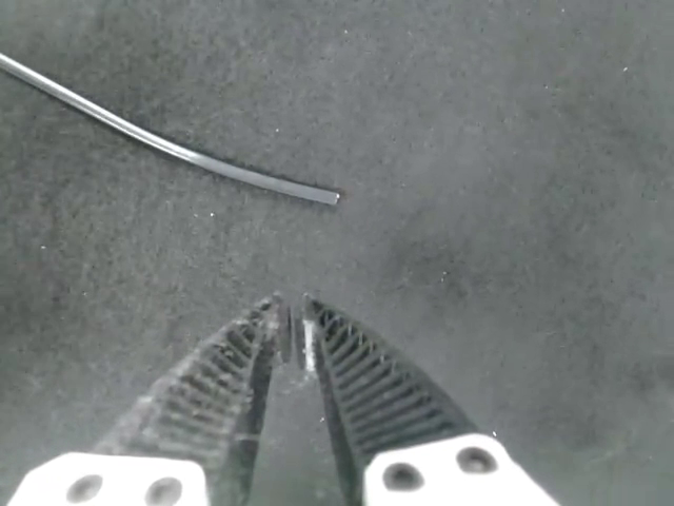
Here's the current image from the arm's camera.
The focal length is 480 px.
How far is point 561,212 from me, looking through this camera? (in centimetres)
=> 20.0 centimetres
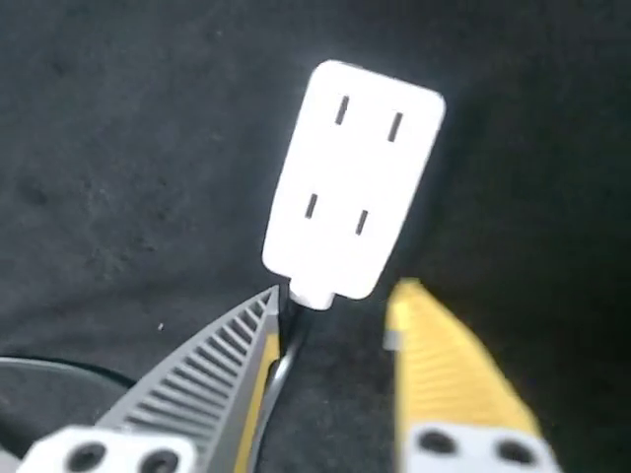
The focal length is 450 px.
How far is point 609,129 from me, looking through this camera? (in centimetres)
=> 11.2 centimetres
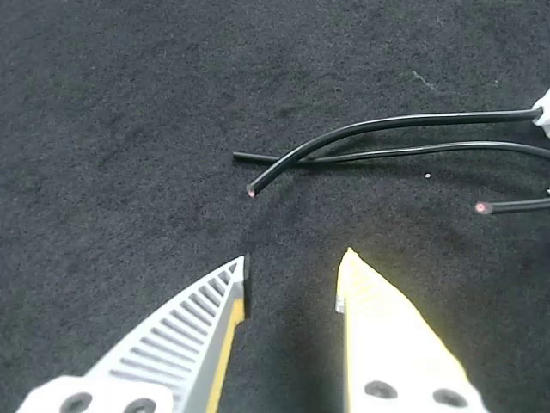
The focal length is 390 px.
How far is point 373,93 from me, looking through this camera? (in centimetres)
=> 17.9 centimetres
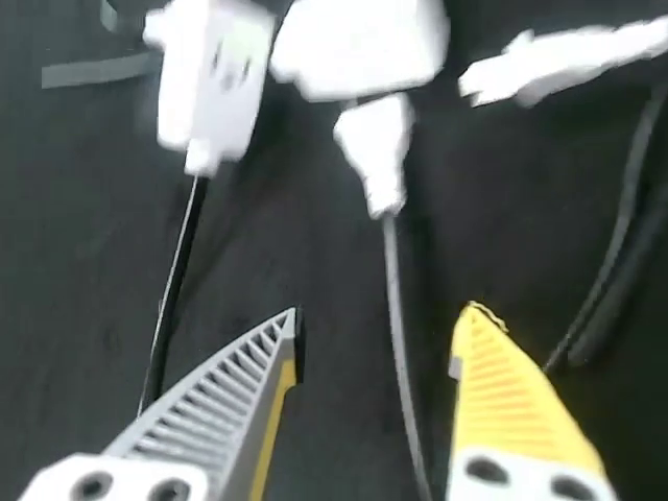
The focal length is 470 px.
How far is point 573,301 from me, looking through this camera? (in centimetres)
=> 13.8 centimetres
